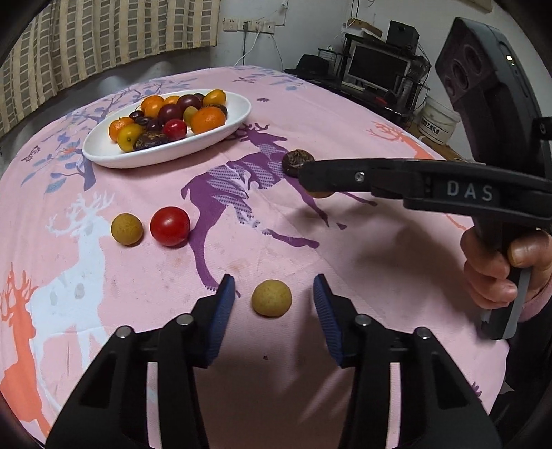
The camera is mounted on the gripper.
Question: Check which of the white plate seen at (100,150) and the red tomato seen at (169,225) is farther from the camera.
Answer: The white plate.

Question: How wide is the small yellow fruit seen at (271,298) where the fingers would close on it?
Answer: 0.024 m.

